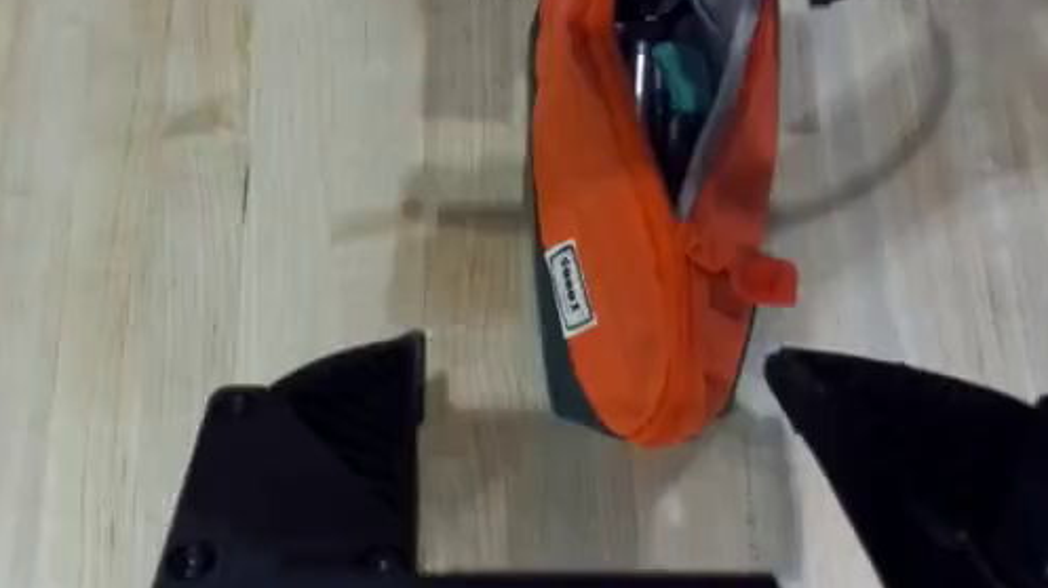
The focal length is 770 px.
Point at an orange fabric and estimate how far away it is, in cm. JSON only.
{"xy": [677, 275], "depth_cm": 25.6}
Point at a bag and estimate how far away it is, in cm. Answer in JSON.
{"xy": [612, 173], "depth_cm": 27.5}
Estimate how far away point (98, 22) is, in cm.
42.2
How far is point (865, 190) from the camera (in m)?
0.351
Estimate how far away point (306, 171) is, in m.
0.386
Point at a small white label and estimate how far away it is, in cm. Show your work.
Location: (561, 258)
Opposite edges: (559, 245), (581, 330)
Size in the image = √((581 − 559)² + (330 − 245)²) = 88 px
Physical size ≈ 3.6 cm
Distance = focal length × physical size ÷ size in the image = 770 × 3.6 ÷ 88 = 31.5 cm
